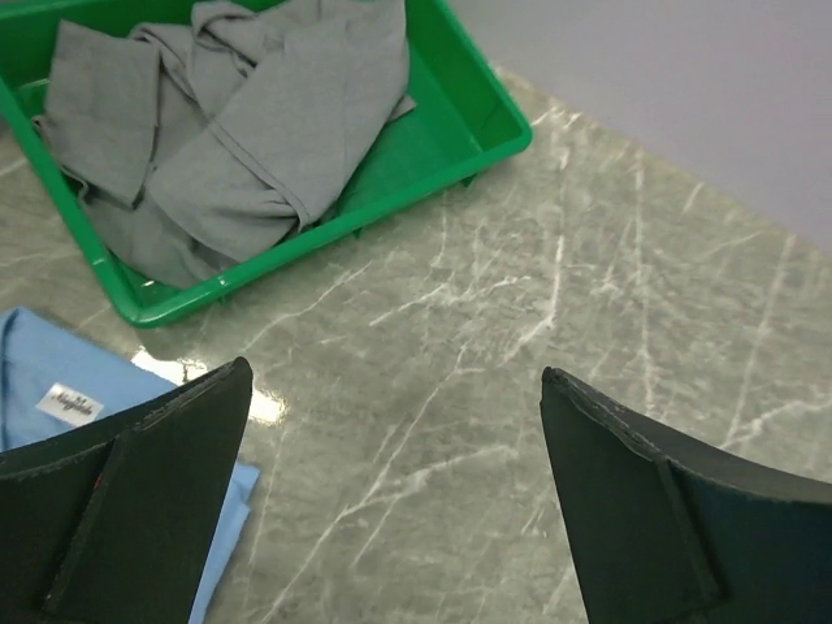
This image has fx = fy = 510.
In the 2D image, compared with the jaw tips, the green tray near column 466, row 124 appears higher.
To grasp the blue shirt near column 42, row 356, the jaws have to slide left.
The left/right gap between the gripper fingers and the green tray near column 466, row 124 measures 5.3 centimeters to the right.
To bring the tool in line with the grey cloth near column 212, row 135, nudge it left.
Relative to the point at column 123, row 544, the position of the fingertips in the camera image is higher.
